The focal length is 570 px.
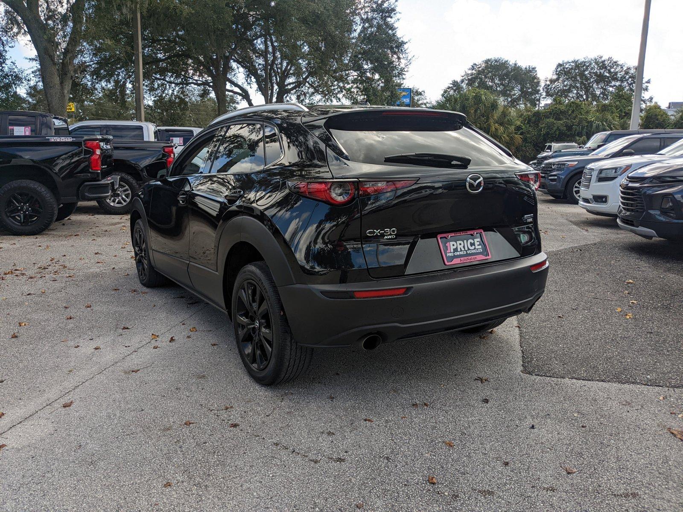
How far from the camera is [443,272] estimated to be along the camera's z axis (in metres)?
3.28

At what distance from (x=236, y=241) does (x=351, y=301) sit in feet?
3.48

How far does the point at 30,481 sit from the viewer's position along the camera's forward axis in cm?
266

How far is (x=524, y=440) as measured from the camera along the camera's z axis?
298cm

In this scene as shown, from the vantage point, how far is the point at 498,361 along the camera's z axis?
4078 millimetres

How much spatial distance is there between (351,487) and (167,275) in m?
3.37

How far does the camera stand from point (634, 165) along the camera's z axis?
403 inches

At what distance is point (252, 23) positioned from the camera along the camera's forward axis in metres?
25.5

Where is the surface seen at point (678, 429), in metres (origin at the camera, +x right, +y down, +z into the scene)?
(1.82, 0.94, 3.06)

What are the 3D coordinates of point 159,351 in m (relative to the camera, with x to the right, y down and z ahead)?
(-1.40, 0.74, 4.36)

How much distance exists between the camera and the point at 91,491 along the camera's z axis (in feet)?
8.46

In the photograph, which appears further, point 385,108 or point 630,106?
point 630,106

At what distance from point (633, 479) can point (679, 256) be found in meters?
5.96

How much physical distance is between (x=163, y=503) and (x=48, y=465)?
73 cm

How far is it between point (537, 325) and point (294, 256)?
8.68 feet

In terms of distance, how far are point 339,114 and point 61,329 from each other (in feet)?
10.4

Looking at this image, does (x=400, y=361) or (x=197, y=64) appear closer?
(x=400, y=361)

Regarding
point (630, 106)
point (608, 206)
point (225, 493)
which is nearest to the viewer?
point (225, 493)

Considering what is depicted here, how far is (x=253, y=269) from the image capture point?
356 centimetres

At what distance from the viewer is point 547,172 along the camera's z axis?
16641mm

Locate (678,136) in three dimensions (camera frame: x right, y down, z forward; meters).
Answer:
(8.33, -2.95, 13.99)

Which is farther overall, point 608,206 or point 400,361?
point 608,206

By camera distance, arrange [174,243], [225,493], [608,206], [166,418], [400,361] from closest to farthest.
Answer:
1. [225,493]
2. [166,418]
3. [400,361]
4. [174,243]
5. [608,206]
